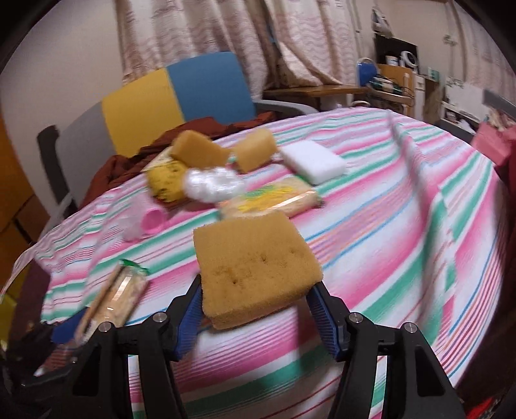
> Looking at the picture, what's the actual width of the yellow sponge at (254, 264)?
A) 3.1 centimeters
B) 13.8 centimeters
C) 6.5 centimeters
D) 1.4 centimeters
C
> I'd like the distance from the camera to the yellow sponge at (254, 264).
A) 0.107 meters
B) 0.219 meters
A
